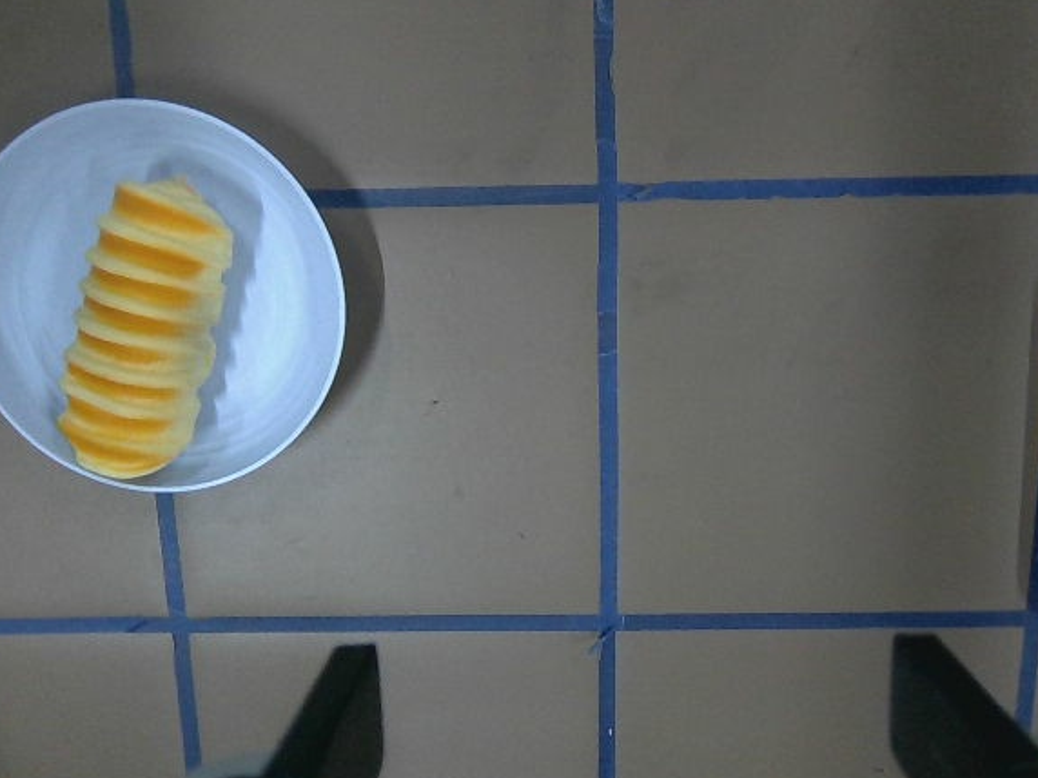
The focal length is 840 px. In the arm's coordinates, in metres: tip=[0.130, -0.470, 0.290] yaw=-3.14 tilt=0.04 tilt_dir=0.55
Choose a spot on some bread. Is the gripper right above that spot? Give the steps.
Bread: pixel (144, 329)
Spot straight below the gripper: (609, 401)
Offset right in the picture ~ -0.224 m
Offset up in the picture ~ 0.046 m
Picture right, in the arm's axes = (cos(yaw), sin(yaw)) = (cos(-3.14), sin(-3.14)) = (-1.000, -0.002)
Picture up, in the arm's axes = (-sin(yaw), cos(yaw)) = (0.002, -1.000)
Move = offset right * picture right + offset up * picture up = -0.224 * (-1.000, -0.002) + 0.046 * (0.002, -1.000) = (0.224, -0.046) m
Goal = tip + move = (0.130, -0.470) + (0.224, -0.046) = (0.354, -0.516) m
Distance to move = sqrt(0.224**2 + (-0.046)**2) = 0.229 m
Lined up (within 0.02 m)? 0.229 >= 0.02, so no
